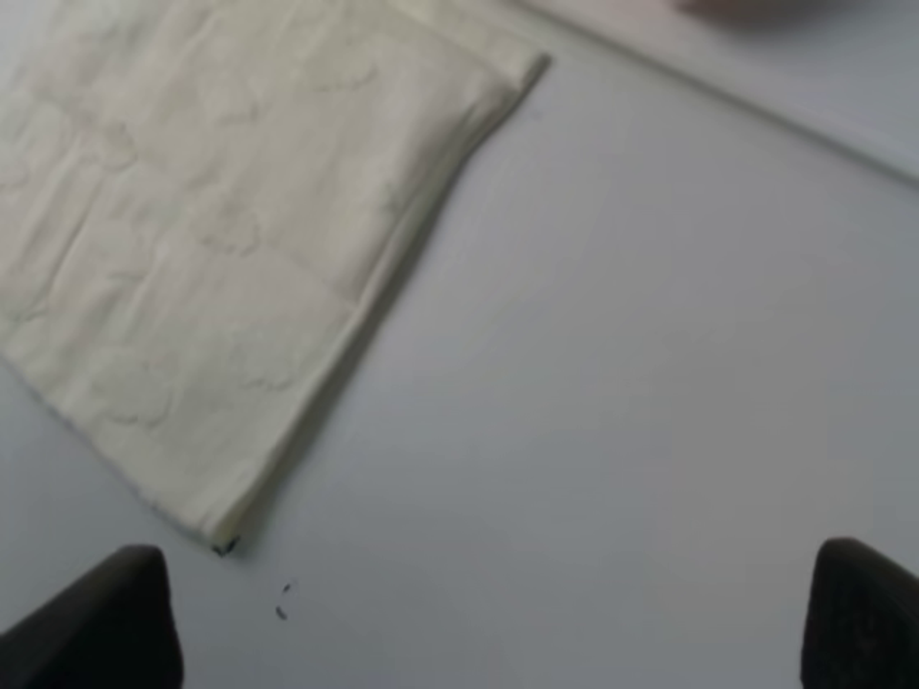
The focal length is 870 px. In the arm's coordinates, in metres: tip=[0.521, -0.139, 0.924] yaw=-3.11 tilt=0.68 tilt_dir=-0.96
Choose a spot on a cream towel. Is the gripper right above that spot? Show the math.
Cream towel: at (246, 244)
Going straight down, the gripper lands at: (684, 518)
Offset right in the image ≈ -0.174 m
Offset up in the image ≈ 0.112 m
Image right, in the arm's axes = (cos(yaw), sin(yaw)) = (cos(-3.11), sin(-3.11)) = (-1.000, -0.032)
Image up, in the arm's axes = (-sin(yaw), cos(yaw)) = (0.032, -1.000)
Move = offset right · image right + offset up · image up = -0.174 · (-1.000, -0.032) + 0.112 · (0.032, -1.000) = (0.178, -0.106) m
New position = tip + move = (0.521, -0.139) + (0.178, -0.106) = (0.699, -0.245) m
Length of the move = √(0.178² + (-0.106)²) = 0.207 m
Lined up (within 0.02 m)? 0.207 ≥ 0.02, so no
